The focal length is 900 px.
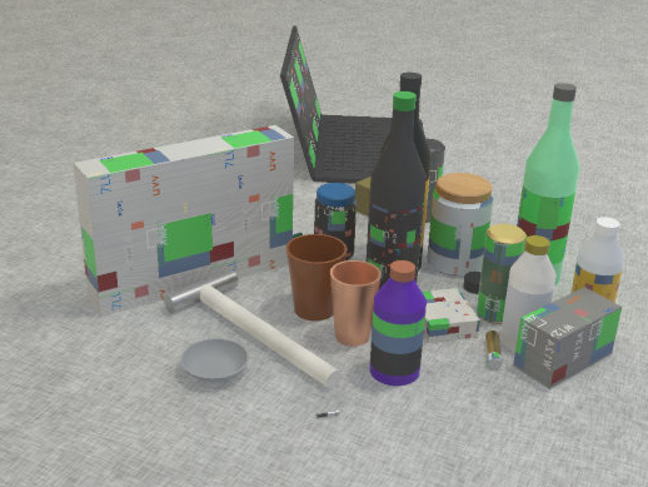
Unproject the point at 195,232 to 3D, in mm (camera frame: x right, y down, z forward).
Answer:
(-179, -16, 1261)

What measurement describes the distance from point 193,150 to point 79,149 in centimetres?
60.2

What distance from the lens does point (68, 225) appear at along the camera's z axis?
1469mm

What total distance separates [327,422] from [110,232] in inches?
15.20

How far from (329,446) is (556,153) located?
527mm

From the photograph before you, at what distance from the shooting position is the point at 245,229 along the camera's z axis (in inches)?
51.38

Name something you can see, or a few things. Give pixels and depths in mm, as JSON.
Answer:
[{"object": "jar", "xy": [337, 213], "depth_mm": 1337}, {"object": "cup", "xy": [353, 301], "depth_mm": 1150}, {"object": "box", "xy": [449, 317], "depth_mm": 1207}, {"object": "laptop", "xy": [329, 135], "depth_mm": 1818}]

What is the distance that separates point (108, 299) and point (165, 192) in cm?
16.8

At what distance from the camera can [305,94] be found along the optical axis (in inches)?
68.98

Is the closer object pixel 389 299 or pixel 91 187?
pixel 389 299

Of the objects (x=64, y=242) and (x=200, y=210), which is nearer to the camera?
(x=200, y=210)

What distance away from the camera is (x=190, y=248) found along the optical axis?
1268 millimetres

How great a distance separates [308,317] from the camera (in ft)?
4.070

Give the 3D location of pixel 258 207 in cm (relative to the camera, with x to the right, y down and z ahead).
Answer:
(-9.5, -5.2, 130.0)

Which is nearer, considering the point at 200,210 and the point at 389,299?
the point at 389,299

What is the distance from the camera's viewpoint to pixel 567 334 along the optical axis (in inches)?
43.10

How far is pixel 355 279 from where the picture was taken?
1202 millimetres

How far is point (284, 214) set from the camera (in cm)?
133.1
